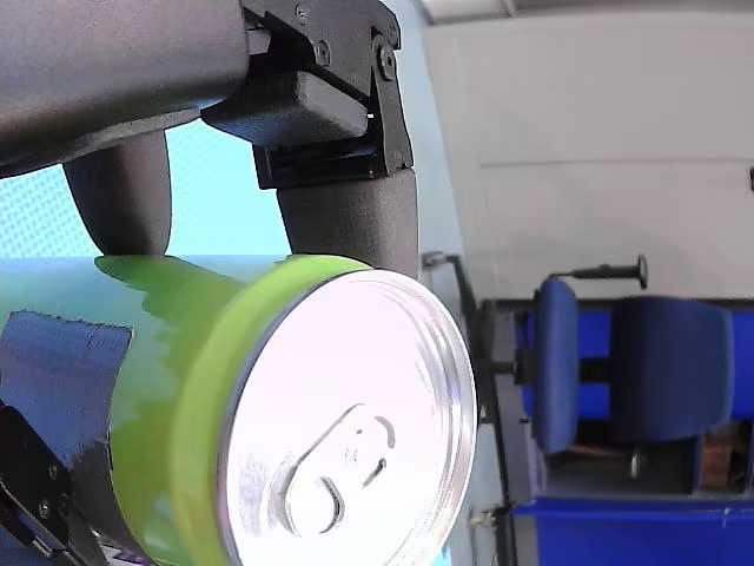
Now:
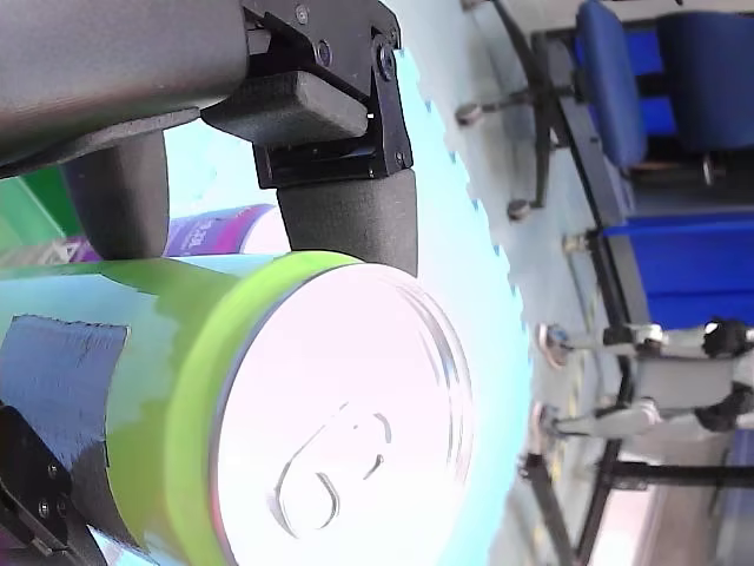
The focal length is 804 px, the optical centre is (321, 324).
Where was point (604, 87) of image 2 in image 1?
[549, 372]
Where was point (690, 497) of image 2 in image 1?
out of view
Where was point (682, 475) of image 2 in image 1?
out of view
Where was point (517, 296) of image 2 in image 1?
out of view
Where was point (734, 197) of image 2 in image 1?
[652, 485]
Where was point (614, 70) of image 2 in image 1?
[562, 354]
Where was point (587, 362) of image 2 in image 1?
out of view
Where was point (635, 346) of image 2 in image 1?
out of view
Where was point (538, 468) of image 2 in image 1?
out of view
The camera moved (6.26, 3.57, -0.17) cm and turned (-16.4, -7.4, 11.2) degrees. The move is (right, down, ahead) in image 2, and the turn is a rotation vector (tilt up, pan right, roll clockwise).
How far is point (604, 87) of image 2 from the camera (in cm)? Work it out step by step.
Match in image 1: (549, 372)
Lens distortion: too large to triangulate
Estimated depth ≈ 171.4 cm
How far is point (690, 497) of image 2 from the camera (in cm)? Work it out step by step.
Match in image 1: out of view, so can't triangulate
Estimated depth ≈ 256.8 cm
